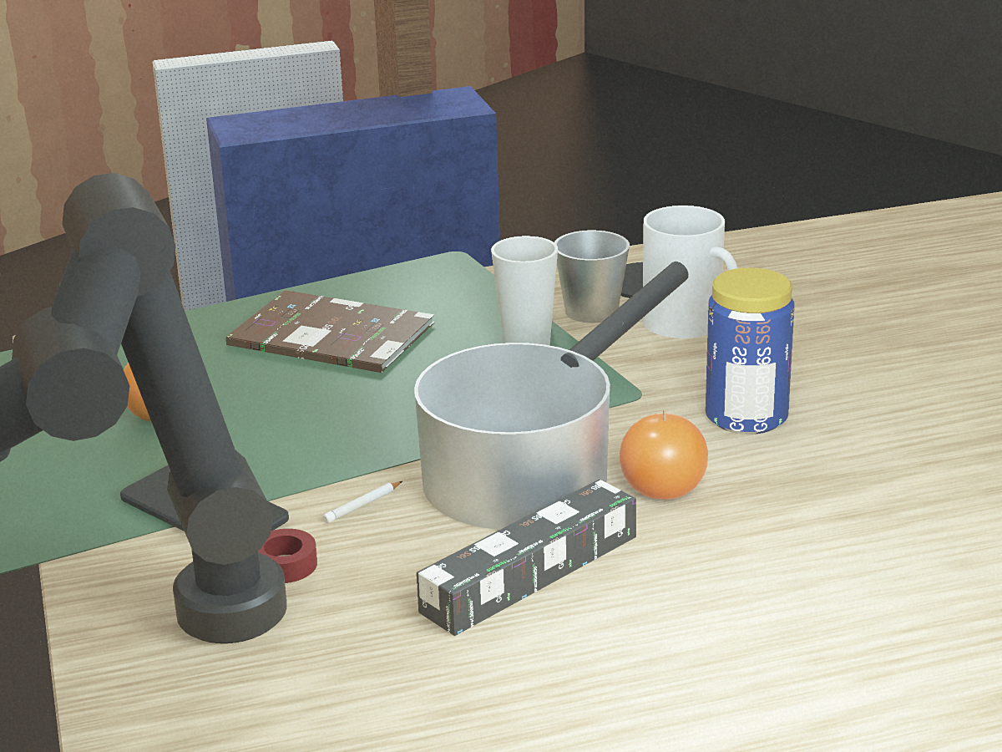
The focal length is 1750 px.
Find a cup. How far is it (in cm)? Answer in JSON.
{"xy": [525, 287], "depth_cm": 172.7}
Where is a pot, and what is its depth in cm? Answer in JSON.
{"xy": [522, 402], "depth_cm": 161.4}
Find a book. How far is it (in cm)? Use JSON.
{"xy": [331, 331], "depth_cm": 182.1}
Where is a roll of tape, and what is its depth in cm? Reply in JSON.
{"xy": [294, 547], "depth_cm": 146.0}
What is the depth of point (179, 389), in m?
1.262
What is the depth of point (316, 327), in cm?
183.1
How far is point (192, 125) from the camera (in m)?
3.461
